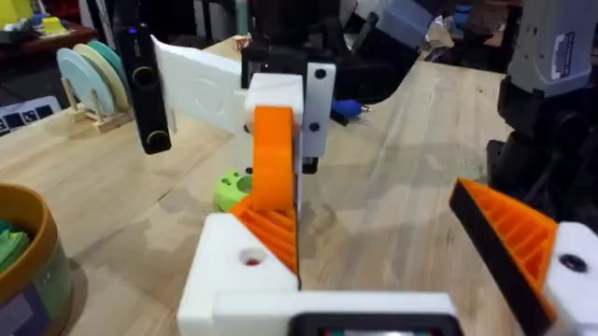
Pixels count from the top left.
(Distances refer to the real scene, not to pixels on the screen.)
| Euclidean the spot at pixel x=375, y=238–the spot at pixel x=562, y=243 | 9.6 in |
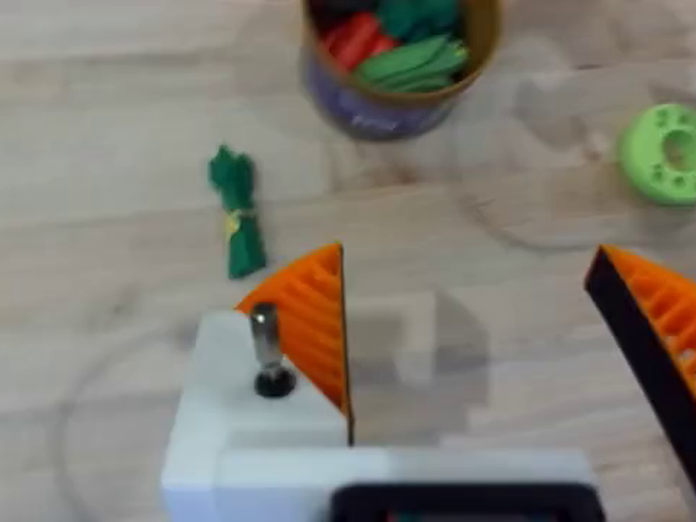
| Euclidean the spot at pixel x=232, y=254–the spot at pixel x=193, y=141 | 4.4 in |
